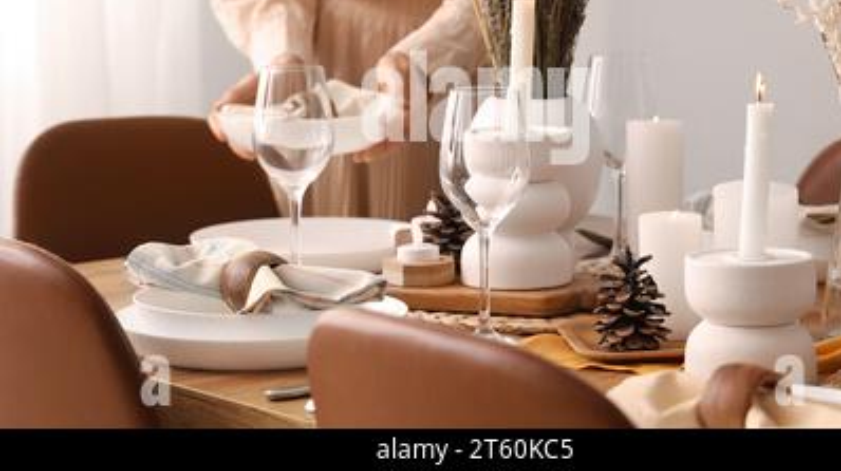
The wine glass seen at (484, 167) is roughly 8 cm across.
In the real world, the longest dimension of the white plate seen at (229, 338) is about 24 cm.
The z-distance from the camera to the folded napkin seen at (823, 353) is 226 cm.
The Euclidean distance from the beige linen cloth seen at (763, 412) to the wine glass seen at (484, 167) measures 41 cm.
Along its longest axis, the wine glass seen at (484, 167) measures 22 cm.
